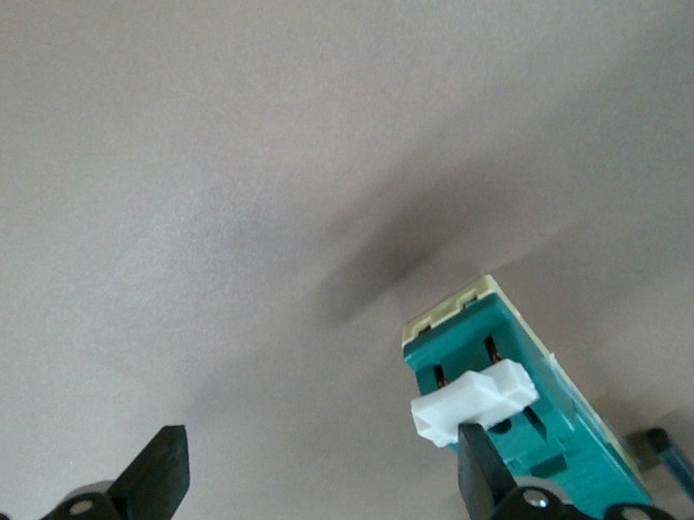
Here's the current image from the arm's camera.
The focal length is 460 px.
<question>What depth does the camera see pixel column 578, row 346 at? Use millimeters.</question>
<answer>189 millimeters.</answer>
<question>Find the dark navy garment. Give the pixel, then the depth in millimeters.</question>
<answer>Dark navy garment not found.</answer>
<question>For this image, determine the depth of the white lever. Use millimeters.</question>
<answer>147 millimeters.</answer>
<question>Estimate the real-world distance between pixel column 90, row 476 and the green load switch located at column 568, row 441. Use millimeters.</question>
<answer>261 millimeters.</answer>
